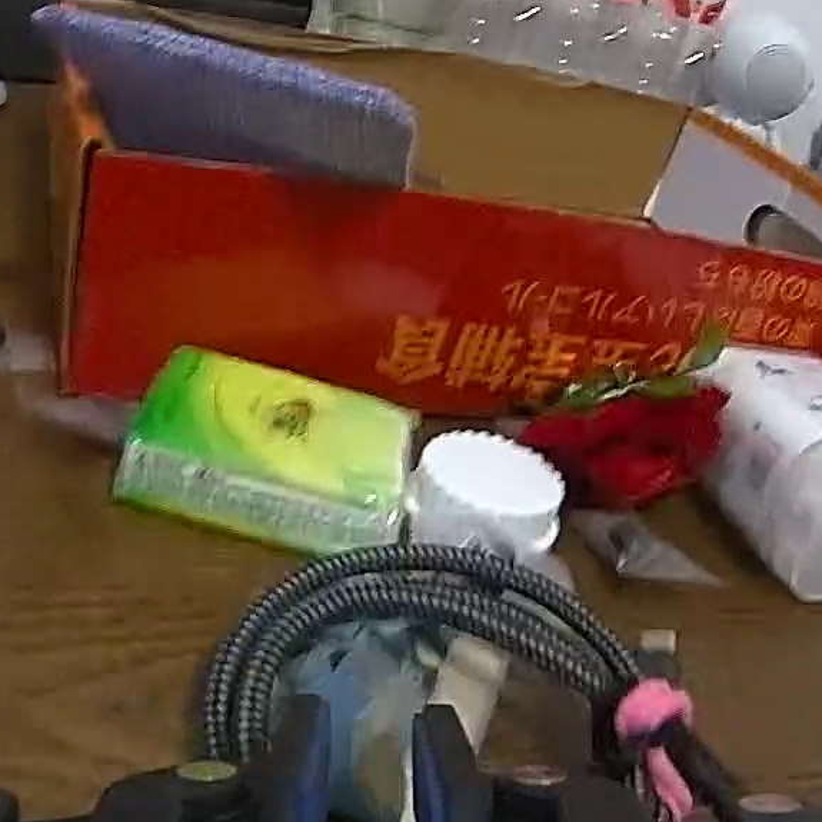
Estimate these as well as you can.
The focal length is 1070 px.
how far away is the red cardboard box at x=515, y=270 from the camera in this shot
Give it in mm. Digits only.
288

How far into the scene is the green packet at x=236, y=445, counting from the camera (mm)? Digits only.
243

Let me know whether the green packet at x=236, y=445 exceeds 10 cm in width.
no

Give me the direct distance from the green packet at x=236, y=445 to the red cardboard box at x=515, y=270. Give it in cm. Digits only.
9.6

